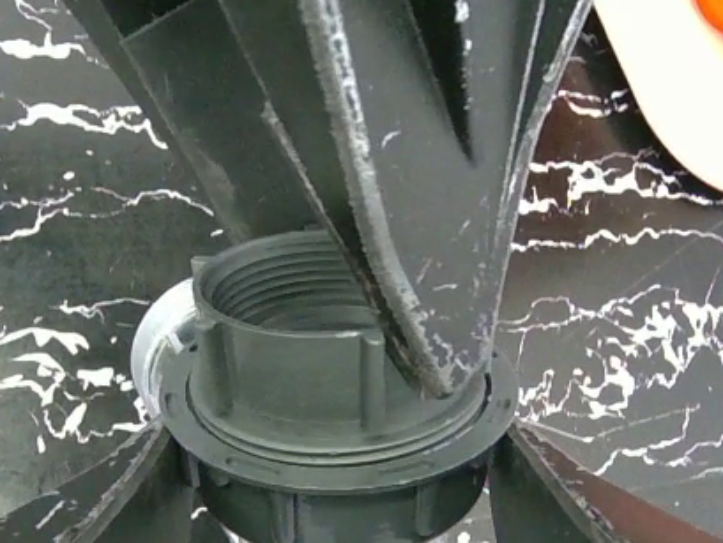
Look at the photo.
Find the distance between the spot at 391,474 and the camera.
10.8 cm
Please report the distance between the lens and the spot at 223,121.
13.2 cm
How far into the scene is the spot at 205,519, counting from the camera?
29.3 cm
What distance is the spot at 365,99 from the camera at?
7.6 cm
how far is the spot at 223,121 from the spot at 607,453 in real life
33.6 cm
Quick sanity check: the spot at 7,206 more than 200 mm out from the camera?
Yep
